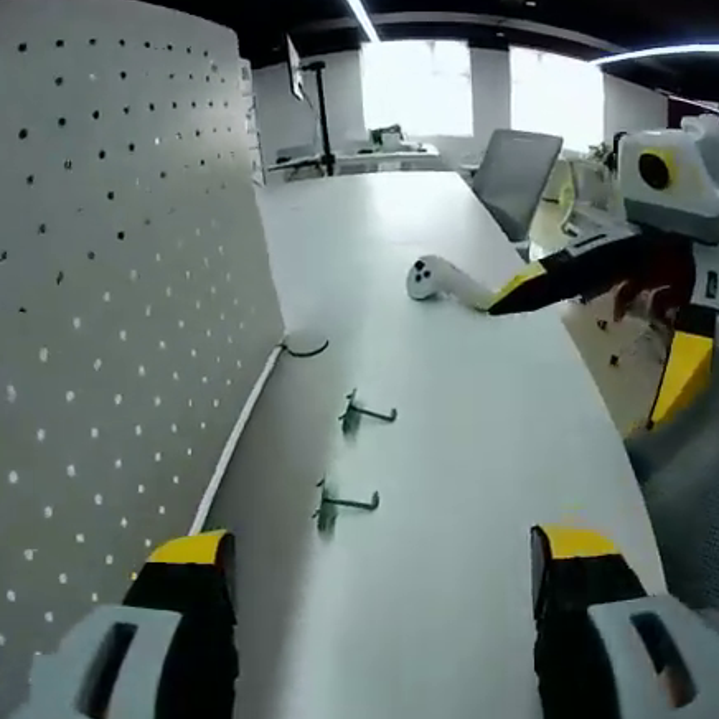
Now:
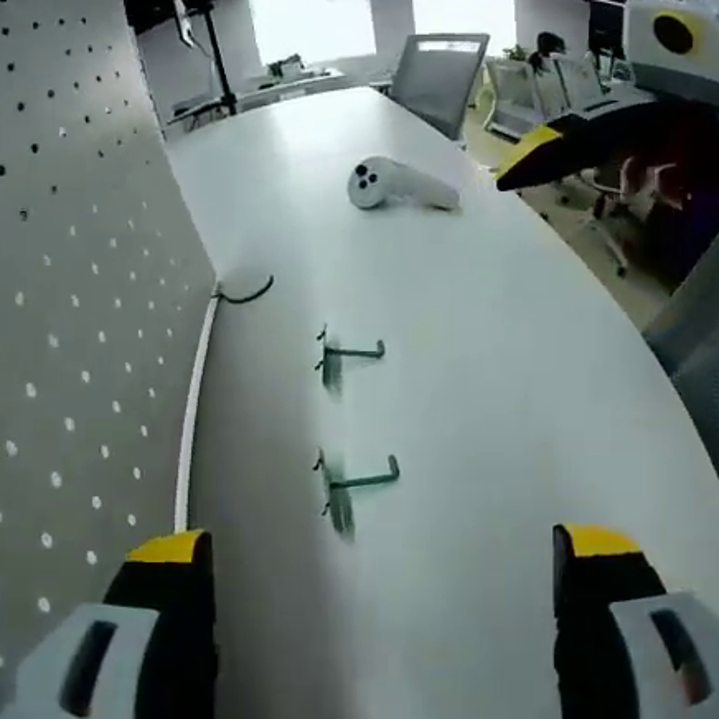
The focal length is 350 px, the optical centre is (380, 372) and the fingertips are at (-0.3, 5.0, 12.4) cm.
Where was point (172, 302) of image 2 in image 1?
[227, 335]
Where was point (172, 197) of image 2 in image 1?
[256, 246]
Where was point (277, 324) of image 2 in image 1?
[322, 379]
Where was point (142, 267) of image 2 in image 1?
[207, 301]
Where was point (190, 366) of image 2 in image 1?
[245, 396]
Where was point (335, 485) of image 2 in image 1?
[327, 500]
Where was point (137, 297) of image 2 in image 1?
[198, 324]
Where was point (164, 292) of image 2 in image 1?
[222, 326]
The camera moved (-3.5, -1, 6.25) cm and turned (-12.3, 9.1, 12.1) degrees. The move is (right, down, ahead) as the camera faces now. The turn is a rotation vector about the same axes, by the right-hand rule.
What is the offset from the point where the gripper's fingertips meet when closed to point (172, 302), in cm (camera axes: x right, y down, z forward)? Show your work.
Same point in image 1: (227, 335)
Lens distortion: too large to triangulate
Depth: about 21.5 cm
Right of the camera: about -14.9 cm
Down from the camera: about -5.0 cm
Offset = (right, down, depth) - fingertips = (-14.9, -5.0, 21.5) - (-0.3, 5.0, 12.4) = (-14.6, -10.0, 9.1) cm
Is that point where the fingertips would close? no
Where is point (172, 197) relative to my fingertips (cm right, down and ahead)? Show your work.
Same point in image 1: (256, 246)
Lens distortion: too large to triangulate
Depth: about 21.7 cm
Right of the camera: about -16.7 cm
Down from the camera: about -14.0 cm
Offset = (right, down, depth) - fingertips = (-16.7, -14.0, 21.7) - (-0.3, 5.0, 12.4) = (-16.4, -19.0, 9.3) cm
Is that point where the fingertips would close? no
